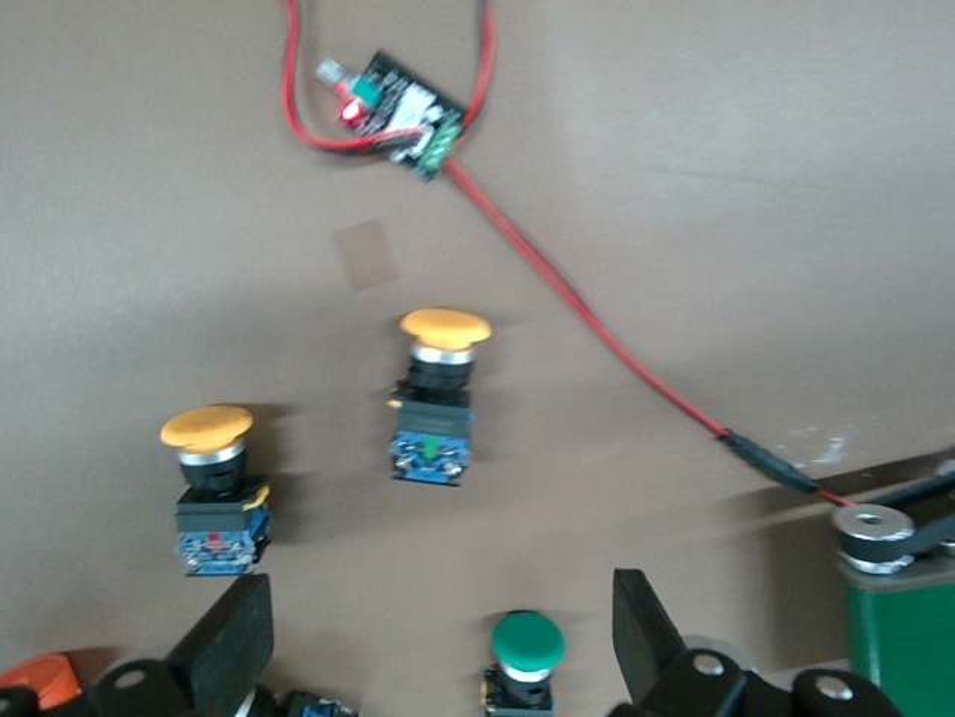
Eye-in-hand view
Question: If the image were rotated 180 degrees, which side would the yellow-capped button at (211, 429) be on, right or left?
Answer: Right

Question: For a narrow frame that holds only half the photo, right or left, which half should go in so the yellow-capped button at (211, 429) is excluded?
Answer: Right

Question: Cropping in from just one edge, from which edge, top or bottom, would the green button at (528, 641) survive longer than the yellow-capped button at (211, 429)?
Answer: Top

Question: If rows were numbered upward starting from the bottom edge, which of the green button at (528, 641) or the yellow-capped button at (211, 429) would be in a higher-numbered row?
Answer: The yellow-capped button

